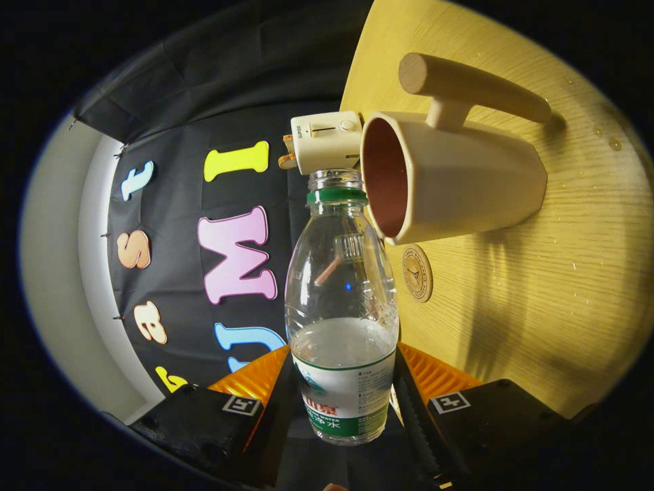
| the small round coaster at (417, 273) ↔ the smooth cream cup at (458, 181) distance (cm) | 26 |
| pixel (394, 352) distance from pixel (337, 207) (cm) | 9 |
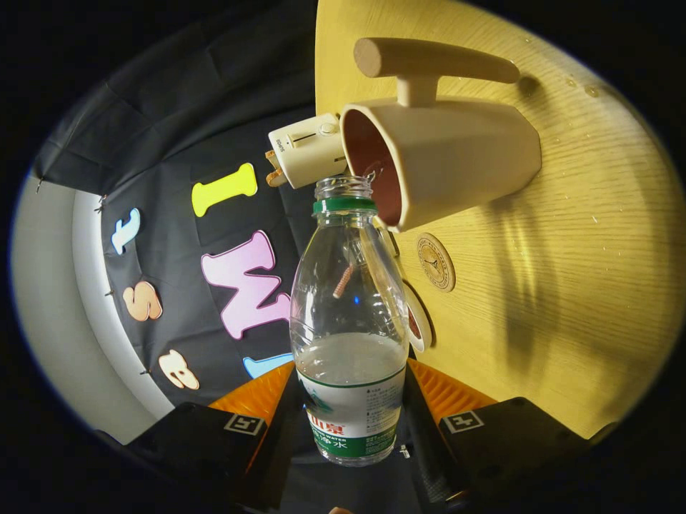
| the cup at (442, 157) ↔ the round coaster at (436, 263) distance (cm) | 26 |
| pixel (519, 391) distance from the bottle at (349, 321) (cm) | 30 |
